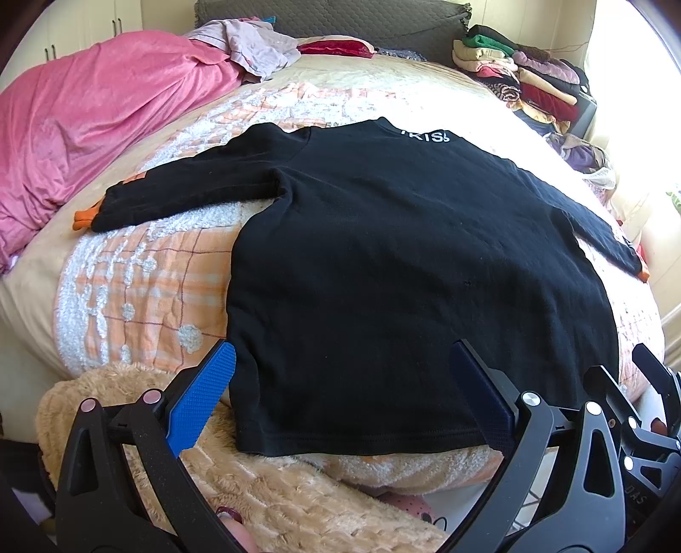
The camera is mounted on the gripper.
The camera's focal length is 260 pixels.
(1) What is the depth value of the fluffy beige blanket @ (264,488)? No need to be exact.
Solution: 0.11 metres.
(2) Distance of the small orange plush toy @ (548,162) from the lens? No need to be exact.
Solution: Small orange plush toy not found.
